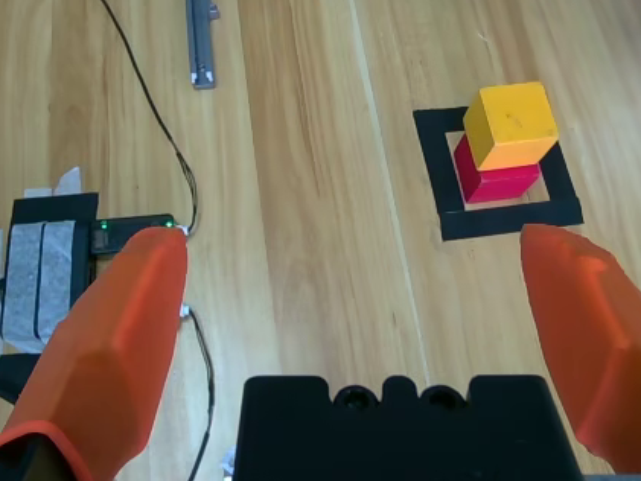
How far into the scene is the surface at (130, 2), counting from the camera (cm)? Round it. 46 centimeters.
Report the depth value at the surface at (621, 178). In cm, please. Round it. 42 centimeters.
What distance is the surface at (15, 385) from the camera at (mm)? 367 millimeters.
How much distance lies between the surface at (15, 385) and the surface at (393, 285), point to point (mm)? 242 millimeters.
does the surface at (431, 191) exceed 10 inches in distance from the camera Yes.
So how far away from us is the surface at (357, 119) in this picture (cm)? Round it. 43 centimeters.
